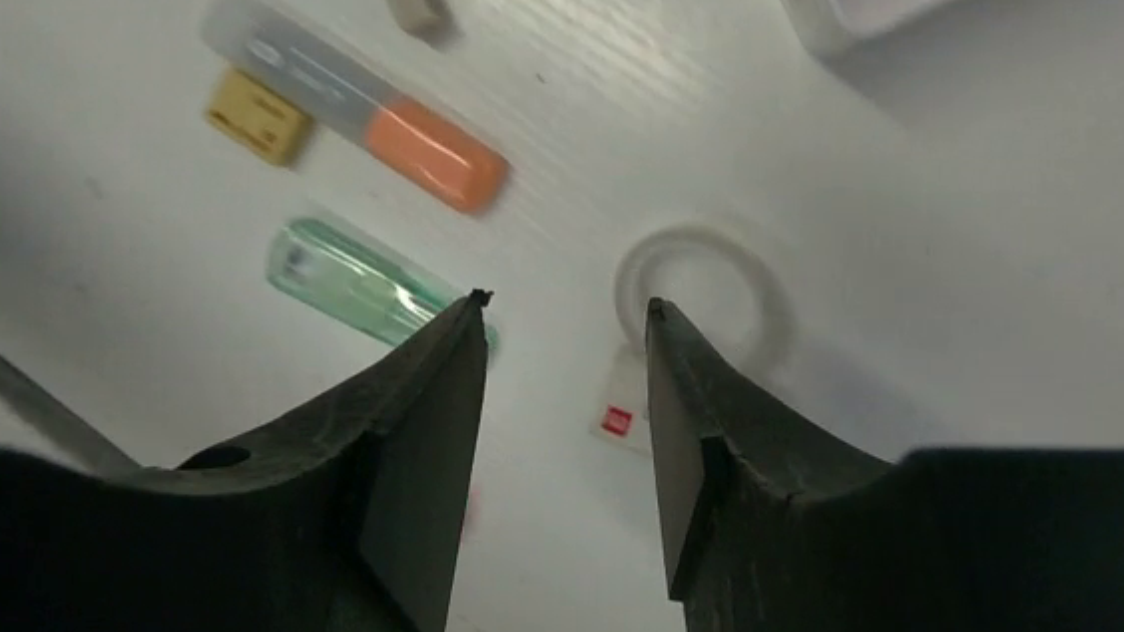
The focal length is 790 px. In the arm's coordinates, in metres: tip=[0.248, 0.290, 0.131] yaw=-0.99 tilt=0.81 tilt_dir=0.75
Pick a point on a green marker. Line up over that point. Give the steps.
Green marker: pixel (367, 284)
Spot straight below the gripper: (640, 249)
Error right in the picture ≈ -0.093 m
Error up in the picture ≈ -0.013 m
Picture right, in the arm's axes = (cos(yaw), sin(yaw)) = (cos(-0.99), sin(-0.99)) = (0.549, -0.836)
Picture up, in the arm's axes = (-sin(yaw), cos(yaw)) = (0.836, 0.549)
Move = error right · picture right + error up · picture up = -0.093 · (0.549, -0.836) + (-0.013) · (0.836, 0.549) = (-0.062, 0.071) m
New position = tip + move = (0.248, 0.290) + (-0.062, 0.071) = (0.186, 0.361) m
Length of the move = √((-0.062)² + 0.071²) = 0.094 m
Already lined up (within 0.02 m)? 0.094 ≥ 0.02, so no
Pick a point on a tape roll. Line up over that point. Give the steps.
Tape roll: pixel (706, 294)
Spot straight below the gripper: (640, 249)
Error right in the picture ≈ 0.022 m
Error up in the picture ≈ -0.014 m
Picture right, in the arm's axes = (cos(yaw), sin(yaw)) = (cos(-0.99), sin(-0.99)) = (0.549, -0.836)
Picture up, in the arm's axes = (-sin(yaw), cos(yaw)) = (0.836, 0.549)
Move = error right · picture right + error up · picture up = 0.022 · (0.549, -0.836) + (-0.014) · (0.836, 0.549) = (0.000, -0.026) m
New position = tip + move = (0.248, 0.290) + (0.000, -0.026) = (0.248, 0.264) m
Length of the move = √(0.000² + (-0.026)²) = 0.026 m
Already lined up (within 0.02 m)? 0.026 ≥ 0.02, so no
